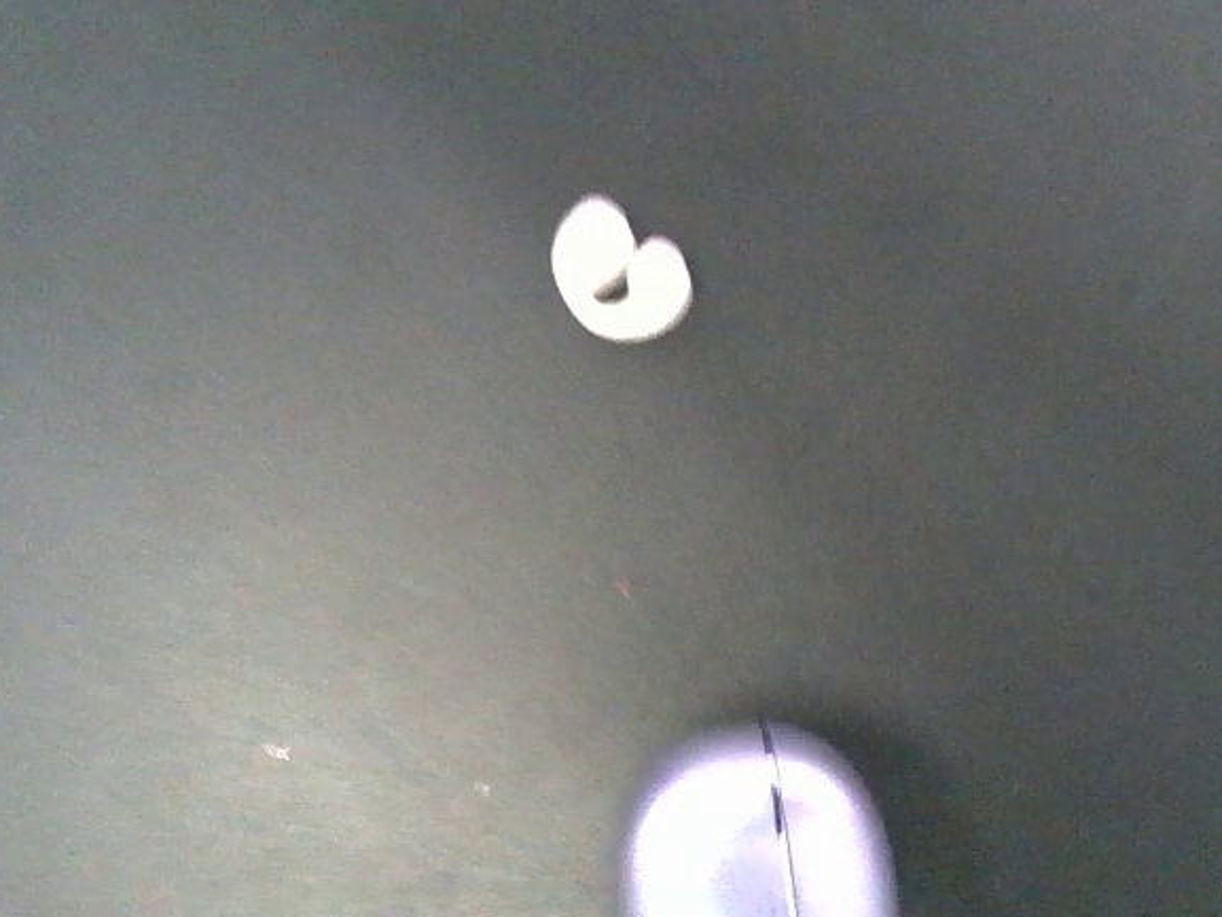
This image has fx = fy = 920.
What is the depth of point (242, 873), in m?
0.18
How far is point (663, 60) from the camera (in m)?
0.21
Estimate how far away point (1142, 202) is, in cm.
20.8
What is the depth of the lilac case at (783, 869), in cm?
16.3
